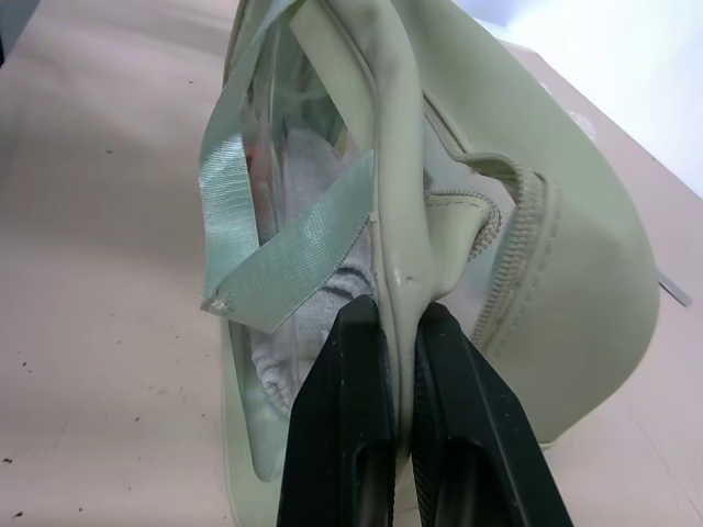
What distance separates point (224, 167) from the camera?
7.27 inches

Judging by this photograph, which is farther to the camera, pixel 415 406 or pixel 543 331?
pixel 543 331

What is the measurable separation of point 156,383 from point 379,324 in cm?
14.5

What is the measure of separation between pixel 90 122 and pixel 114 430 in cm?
21.5

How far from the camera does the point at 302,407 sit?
0.211 ft

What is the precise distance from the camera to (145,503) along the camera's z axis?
153 mm

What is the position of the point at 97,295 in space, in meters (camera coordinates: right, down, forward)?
(-0.117, 0.015, 0.203)

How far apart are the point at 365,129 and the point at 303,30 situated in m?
0.060

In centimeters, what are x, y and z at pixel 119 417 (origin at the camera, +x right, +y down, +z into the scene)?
(-9.0, 6.1, 17.0)

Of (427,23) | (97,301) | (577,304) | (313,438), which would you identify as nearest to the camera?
(313,438)

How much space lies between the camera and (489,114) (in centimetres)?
11.4

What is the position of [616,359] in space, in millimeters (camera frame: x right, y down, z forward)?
(65, 23, 104)

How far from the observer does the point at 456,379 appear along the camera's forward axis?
6.5cm

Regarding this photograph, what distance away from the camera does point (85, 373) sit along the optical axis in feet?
0.582

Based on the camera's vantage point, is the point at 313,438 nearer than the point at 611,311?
Yes

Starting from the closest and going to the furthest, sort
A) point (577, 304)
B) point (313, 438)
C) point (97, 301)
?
1. point (313, 438)
2. point (577, 304)
3. point (97, 301)

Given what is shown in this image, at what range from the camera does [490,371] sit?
0.224 ft

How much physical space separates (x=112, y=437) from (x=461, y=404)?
15.4cm

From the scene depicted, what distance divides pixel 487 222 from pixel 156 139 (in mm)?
269

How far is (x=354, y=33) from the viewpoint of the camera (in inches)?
4.96

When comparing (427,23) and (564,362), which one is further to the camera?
(427,23)

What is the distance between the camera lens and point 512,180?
94 millimetres

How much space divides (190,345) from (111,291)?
48mm
